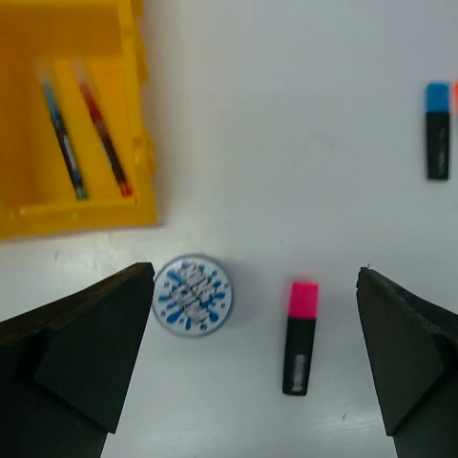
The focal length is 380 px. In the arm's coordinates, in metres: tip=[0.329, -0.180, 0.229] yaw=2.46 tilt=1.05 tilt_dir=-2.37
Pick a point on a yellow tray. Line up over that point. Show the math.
Yellow tray: pixel (16, 176)
Where the gripper would land: (224, 282)
Offset right in the picture ≈ -0.176 m
Offset up in the picture ≈ 0.089 m
Picture right, in the arm's axes = (cos(yaw), sin(yaw)) = (cos(2.46), sin(2.46)) = (-0.777, 0.630)
Picture up, in the arm's axes = (-sin(yaw), cos(yaw)) = (-0.630, -0.777)
Move = offset right × picture right + offset up × picture up = -0.176 × (-0.777, 0.630) + 0.089 × (-0.630, -0.777) = (0.081, -0.180) m
New position = tip + move = (0.329, -0.180) + (0.081, -0.180) = (0.410, -0.360) m
Distance to move = √(0.081² + (-0.180)²) = 0.197 m
Lined up already (within 0.02 m)? 0.197 ≥ 0.02, so no
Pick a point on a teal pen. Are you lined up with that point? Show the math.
Teal pen: pixel (52, 107)
Where the gripper would land: (224, 282)
Offset right in the picture ≈ -0.157 m
Offset up in the picture ≈ 0.160 m
Picture right, in the arm's axes = (cos(yaw), sin(yaw)) = (cos(2.46), sin(2.46)) = (-0.777, 0.630)
Picture up, in the arm's axes = (-sin(yaw), cos(yaw)) = (-0.630, -0.777)
Move = offset right × picture right + offset up × picture up = -0.157 × (-0.777, 0.630) + 0.160 × (-0.630, -0.777) = (0.021, -0.223) m
New position = tip + move = (0.329, -0.180) + (0.021, -0.223) = (0.350, -0.403) m
Distance to move = √(0.021² + (-0.223)²) = 0.224 m
Lined up (within 0.02 m)? 0.224 ≥ 0.02, so no
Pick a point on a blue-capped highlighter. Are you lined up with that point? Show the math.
Blue-capped highlighter: pixel (436, 94)
Where the gripper would land: (224, 282)
Offset right in the picture ≈ 0.224 m
Offset up in the picture ≈ 0.201 m
Picture right, in the arm's axes = (cos(yaw), sin(yaw)) = (cos(2.46), sin(2.46)) = (-0.777, 0.630)
Picture up, in the arm's axes = (-sin(yaw), cos(yaw)) = (-0.630, -0.777)
Move = offset right × picture right + offset up × picture up = 0.224 × (-0.777, 0.630) + 0.201 × (-0.630, -0.777) = (-0.301, -0.015) m
New position = tip + move = (0.329, -0.180) + (-0.301, -0.015) = (0.028, -0.195) m
Distance to move = √((-0.301)² + (-0.015)²) = 0.301 m
Lined up (within 0.02 m)? 0.301 ≥ 0.02, so no
